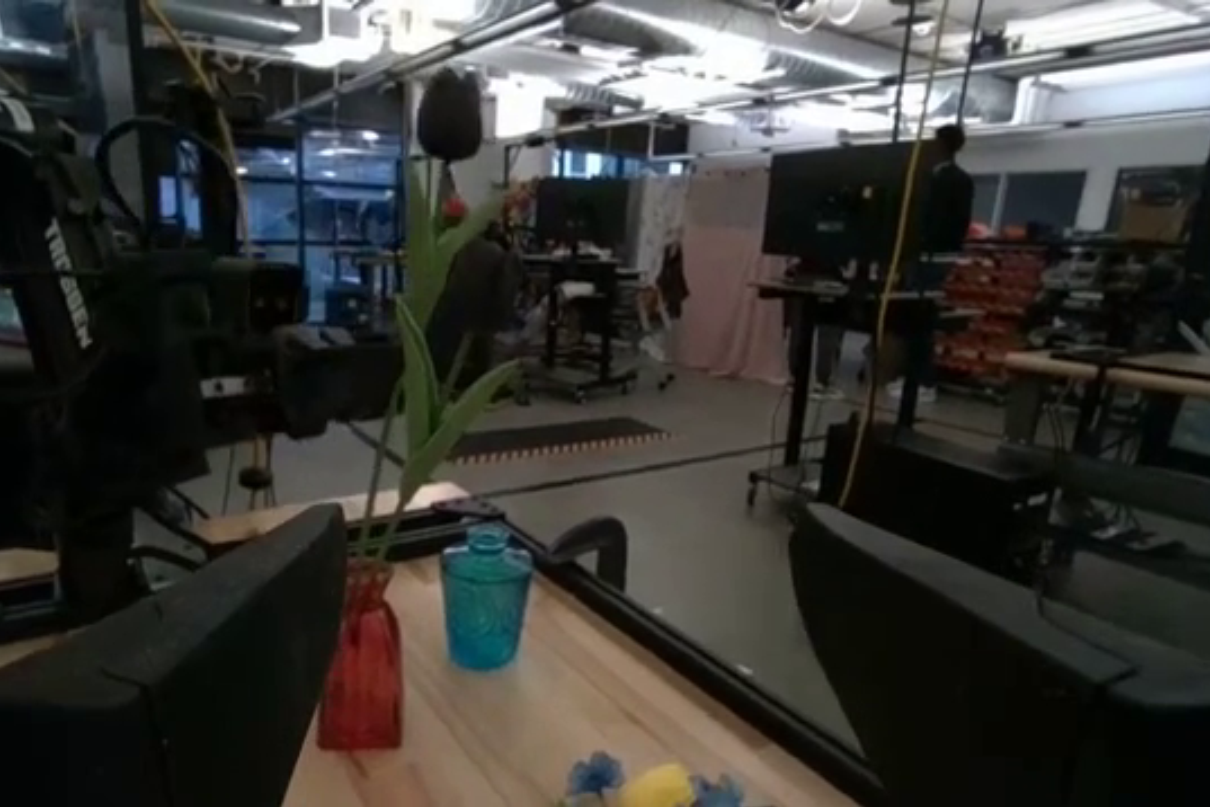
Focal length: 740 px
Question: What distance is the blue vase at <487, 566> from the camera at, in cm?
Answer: 52.3 centimetres

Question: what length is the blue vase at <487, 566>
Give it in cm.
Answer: 10.3 centimetres

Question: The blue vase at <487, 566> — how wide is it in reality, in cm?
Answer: 5.9 centimetres

